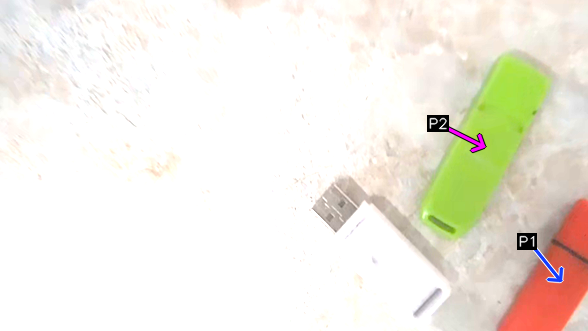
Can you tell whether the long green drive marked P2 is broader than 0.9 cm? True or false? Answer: True.
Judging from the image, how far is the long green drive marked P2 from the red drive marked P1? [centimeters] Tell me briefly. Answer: Close to 5.2 cm.
